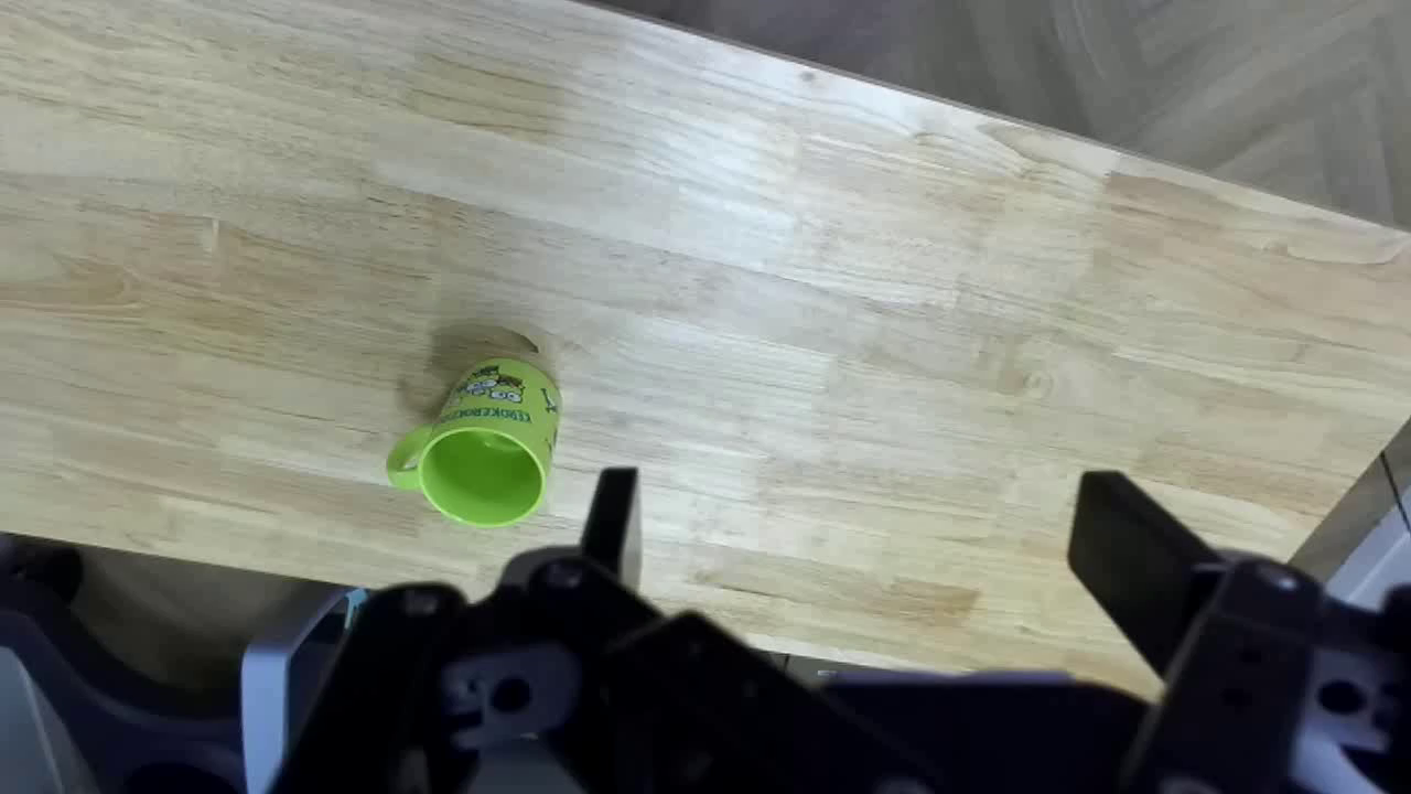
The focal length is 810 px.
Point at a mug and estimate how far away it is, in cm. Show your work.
Position in the image: (472, 459)
Edge pixels: (445, 513), (529, 364)
Apparent size = √((529 - 445)² + (513 - 364)²) = 171 px
Physical size ≈ 12.1 cm
Depth = focal length × physical size / apparent size = 810 × 12.1 / 171 = 57.3 cm
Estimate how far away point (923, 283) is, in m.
0.583
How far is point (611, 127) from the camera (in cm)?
51.9
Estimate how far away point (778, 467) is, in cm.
66.5
